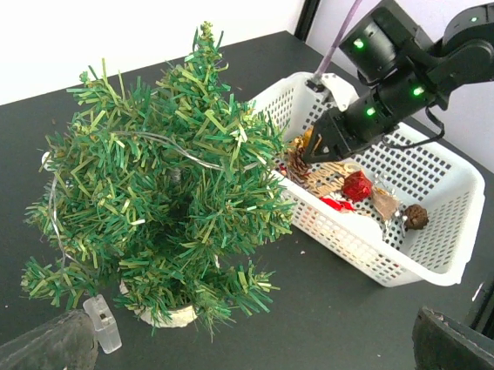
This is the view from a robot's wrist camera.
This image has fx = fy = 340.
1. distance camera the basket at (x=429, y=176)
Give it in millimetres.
I'd say 561 millimetres.
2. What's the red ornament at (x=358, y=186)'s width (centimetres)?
Probably around 4.5 centimetres.
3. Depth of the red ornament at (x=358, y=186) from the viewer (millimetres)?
The red ornament at (x=358, y=186) sits about 551 millimetres away.
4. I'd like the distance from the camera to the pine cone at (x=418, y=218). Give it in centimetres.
Approximately 53.5 centimetres.
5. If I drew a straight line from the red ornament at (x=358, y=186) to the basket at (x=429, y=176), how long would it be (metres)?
approx 0.124 metres
